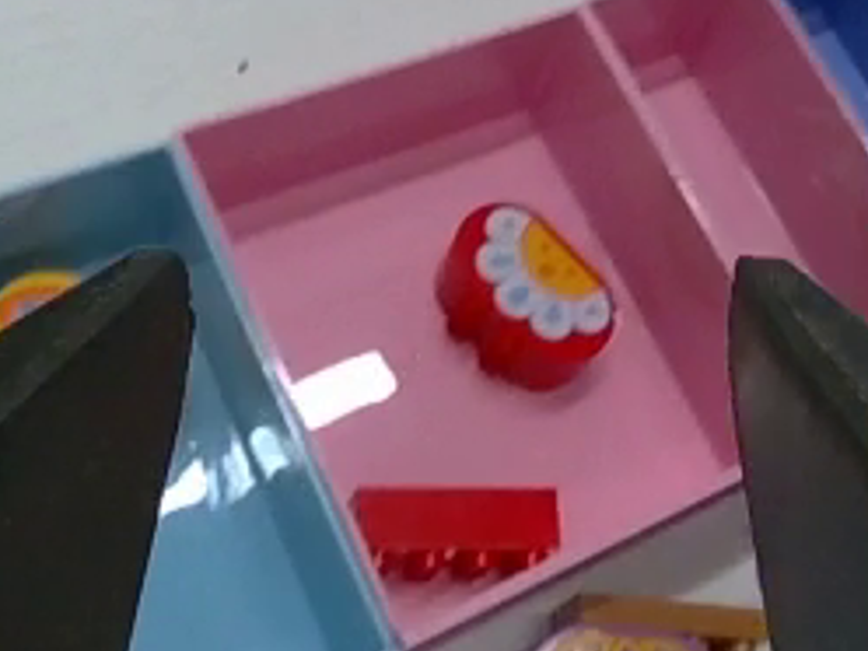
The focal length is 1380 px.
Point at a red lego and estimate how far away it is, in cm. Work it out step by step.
Position in the image: (425, 530)
Edges: (455, 488), (455, 575)
Apparent size = 575 - 488 = 87 px
Physical size ≈ 2.7 cm
Distance from the camera = focal length × physical size / apparent size = 1380 × 2.7 / 87 = 42.8 cm
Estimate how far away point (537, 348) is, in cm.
45.5
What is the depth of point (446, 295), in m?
0.475
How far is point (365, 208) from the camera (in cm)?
49.8
